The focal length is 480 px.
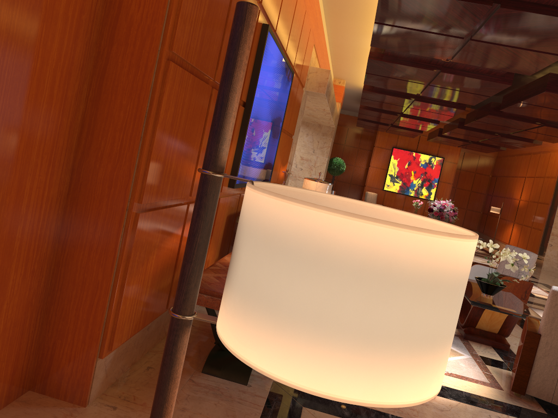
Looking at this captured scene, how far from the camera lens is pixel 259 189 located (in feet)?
1.83

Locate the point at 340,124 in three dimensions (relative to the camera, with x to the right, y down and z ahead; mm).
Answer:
(2729, -2887, 21305)

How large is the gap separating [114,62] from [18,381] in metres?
1.67

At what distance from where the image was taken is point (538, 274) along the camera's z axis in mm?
12451

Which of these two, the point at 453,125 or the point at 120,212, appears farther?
the point at 453,125

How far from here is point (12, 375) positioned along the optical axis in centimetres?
236

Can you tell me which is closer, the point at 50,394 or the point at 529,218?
the point at 50,394

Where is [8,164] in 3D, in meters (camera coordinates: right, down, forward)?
(-1.12, -0.10, 2.00)

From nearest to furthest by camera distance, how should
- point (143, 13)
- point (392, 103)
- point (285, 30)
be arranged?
point (143, 13) < point (285, 30) < point (392, 103)

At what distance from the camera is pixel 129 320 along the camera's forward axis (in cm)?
269

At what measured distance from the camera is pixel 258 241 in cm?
54

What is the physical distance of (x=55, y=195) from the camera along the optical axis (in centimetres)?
238

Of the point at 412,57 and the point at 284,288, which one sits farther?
the point at 412,57

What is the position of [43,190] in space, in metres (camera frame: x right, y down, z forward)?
(-1.11, 0.00, 2.28)

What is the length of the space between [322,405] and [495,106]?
865 centimetres

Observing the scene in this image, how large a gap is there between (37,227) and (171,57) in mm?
1074

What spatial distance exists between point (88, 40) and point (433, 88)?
7.32 m

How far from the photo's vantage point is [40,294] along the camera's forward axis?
96.1 inches

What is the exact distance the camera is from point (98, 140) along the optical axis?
2.44m

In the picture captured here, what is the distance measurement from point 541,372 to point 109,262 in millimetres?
3404

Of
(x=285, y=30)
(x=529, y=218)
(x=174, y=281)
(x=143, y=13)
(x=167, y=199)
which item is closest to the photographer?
(x=143, y=13)

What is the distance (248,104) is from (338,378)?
3835mm

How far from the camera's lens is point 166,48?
2.42m
